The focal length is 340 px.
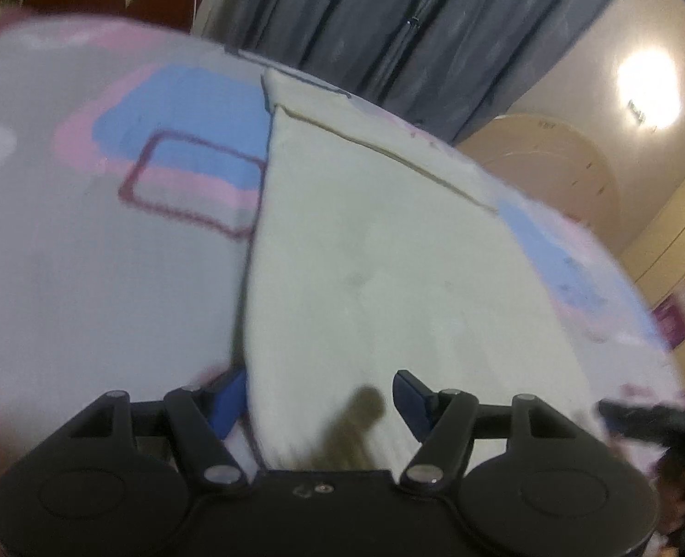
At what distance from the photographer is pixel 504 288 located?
1.145ft

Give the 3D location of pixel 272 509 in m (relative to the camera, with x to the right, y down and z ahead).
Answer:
(-0.012, 0.040, 0.049)

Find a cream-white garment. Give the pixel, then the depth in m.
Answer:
(369, 268), 0.256 m

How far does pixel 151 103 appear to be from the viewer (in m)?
0.270

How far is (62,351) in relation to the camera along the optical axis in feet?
0.381

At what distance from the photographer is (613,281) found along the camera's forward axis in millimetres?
774

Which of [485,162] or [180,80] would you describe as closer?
[180,80]

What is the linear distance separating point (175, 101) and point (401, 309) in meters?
0.301

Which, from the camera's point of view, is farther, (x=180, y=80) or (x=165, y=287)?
(x=180, y=80)

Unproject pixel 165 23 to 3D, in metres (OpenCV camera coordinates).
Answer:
(-0.707, -1.072, 0.980)

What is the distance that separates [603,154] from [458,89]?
3.935 feet

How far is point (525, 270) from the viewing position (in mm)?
425

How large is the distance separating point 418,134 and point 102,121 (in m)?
0.536

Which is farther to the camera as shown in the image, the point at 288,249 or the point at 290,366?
the point at 288,249

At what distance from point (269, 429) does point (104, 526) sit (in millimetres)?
110

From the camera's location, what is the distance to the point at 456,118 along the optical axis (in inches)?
55.59

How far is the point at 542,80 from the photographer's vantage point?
1.336 m

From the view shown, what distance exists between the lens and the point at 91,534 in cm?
3.3
